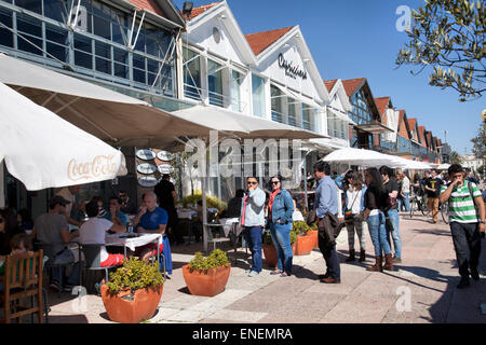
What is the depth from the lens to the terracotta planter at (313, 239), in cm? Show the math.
Opposite edges: (313, 229), (313, 248)
Real size parallel to the image plane: about 39.1 cm
Size in the image = 248 - 229 = 19 px
Focal length: about 430 px
Depth = focal length * real size / size in the image = 430 * 39.1 / 19 = 884.9 cm
